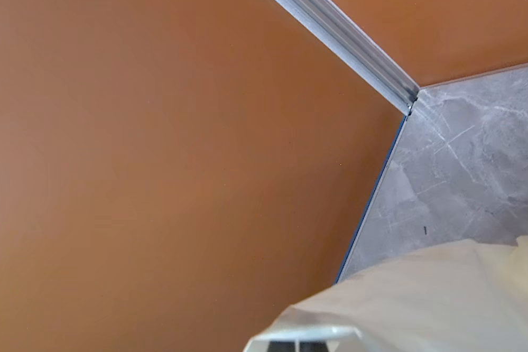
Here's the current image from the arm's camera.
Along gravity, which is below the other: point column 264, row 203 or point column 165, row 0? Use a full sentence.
Of point column 264, row 203 and point column 165, row 0, point column 264, row 203 is lower.
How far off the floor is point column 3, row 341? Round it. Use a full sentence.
Measured up from the floor, point column 3, row 341 is at 34 cm.
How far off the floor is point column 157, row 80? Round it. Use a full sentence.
Measured up from the floor, point column 157, row 80 is at 36 cm.
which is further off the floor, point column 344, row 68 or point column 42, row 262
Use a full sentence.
Of point column 344, row 68 and point column 42, row 262, point column 42, row 262 is higher.
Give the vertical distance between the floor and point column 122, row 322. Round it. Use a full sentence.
Relative to the floor, the height of point column 122, row 322 is 24 cm.
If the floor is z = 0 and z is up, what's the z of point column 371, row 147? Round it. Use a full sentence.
Point column 371, row 147 is 0 cm above the floor.
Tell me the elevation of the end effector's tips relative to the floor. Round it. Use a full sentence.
The fingertips are 28 cm off the floor.
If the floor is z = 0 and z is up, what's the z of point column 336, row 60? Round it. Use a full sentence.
Relative to the floor, the height of point column 336, row 60 is 14 cm.
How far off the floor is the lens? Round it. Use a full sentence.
The lens's height over the floor is 34 cm.
